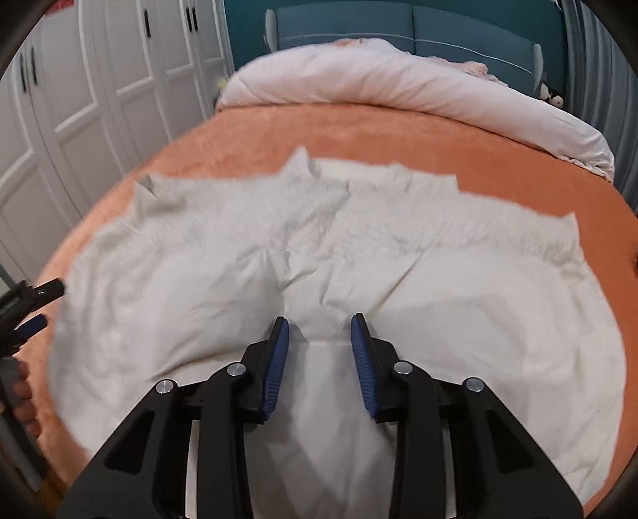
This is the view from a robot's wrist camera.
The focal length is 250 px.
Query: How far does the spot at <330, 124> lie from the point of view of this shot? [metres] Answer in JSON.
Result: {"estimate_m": 0.534}
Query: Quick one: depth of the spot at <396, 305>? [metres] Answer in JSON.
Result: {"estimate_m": 0.133}
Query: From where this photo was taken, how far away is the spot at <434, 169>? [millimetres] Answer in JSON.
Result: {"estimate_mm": 357}
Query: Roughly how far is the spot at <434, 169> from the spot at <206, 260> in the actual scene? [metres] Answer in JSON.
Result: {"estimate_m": 0.369}
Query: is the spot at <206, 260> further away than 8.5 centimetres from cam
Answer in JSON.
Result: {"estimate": true}
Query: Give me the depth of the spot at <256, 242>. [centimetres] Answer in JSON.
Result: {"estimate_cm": 17.0}
